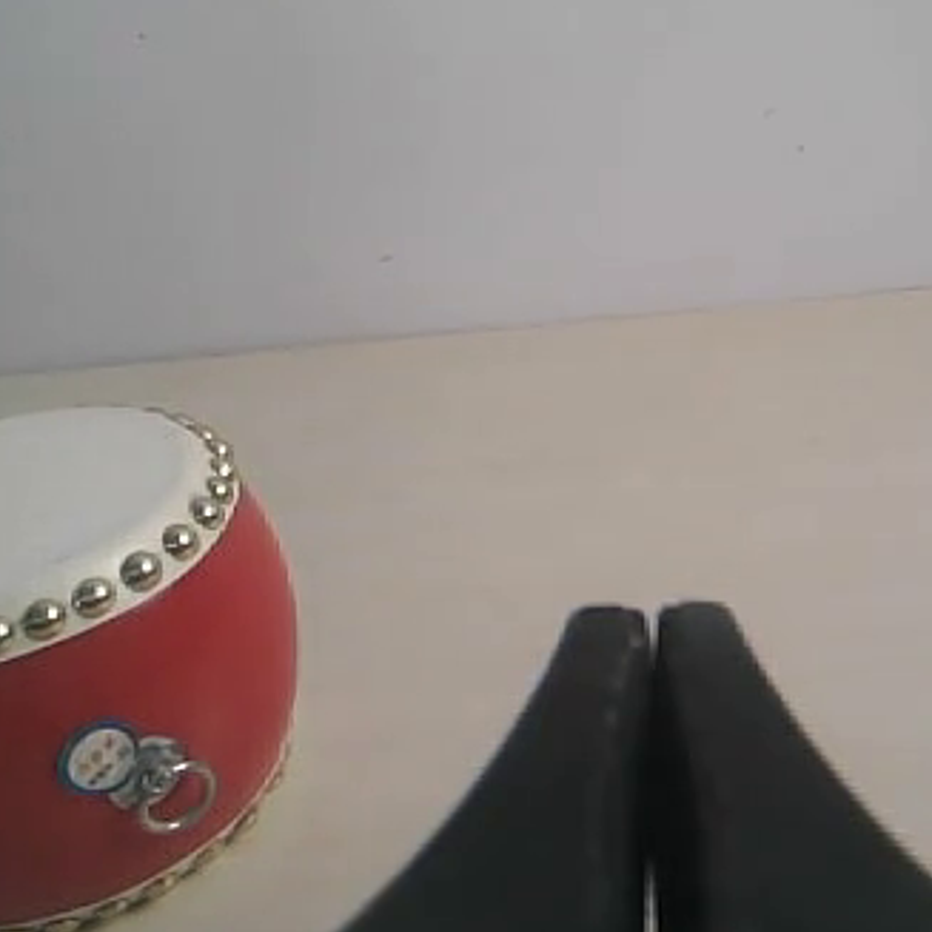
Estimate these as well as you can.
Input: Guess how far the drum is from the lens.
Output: In this image, the depth of the drum is roughly 33.8cm.
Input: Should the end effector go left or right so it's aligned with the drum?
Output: To bring the tool in line with the drum, nudge it left.
